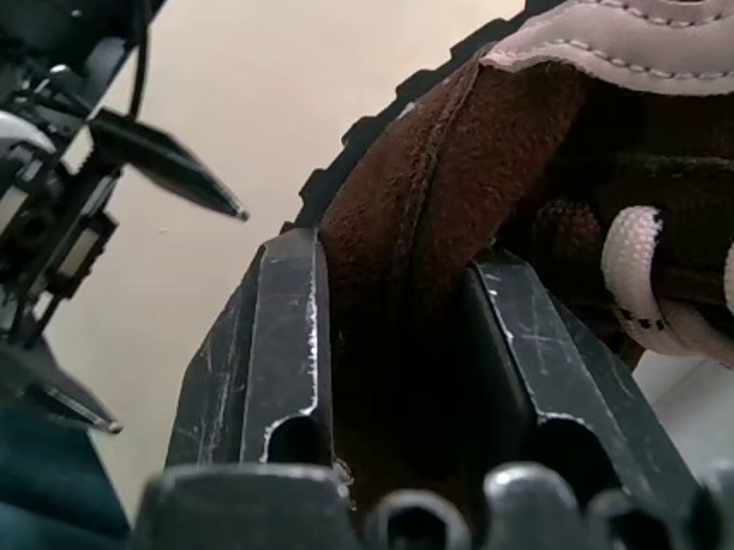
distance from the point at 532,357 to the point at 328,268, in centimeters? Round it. Roughly 3 centimeters in a straight line.
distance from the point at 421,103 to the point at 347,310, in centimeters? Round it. Roughly 3 centimeters in a straight line.
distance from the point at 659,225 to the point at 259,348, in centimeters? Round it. Roughly 5 centimeters in a straight line.
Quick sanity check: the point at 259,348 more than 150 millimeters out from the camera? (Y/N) N
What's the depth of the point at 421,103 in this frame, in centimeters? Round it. The camera is 9 centimeters from the point at 421,103.
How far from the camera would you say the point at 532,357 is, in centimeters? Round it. Looks like 7 centimeters.
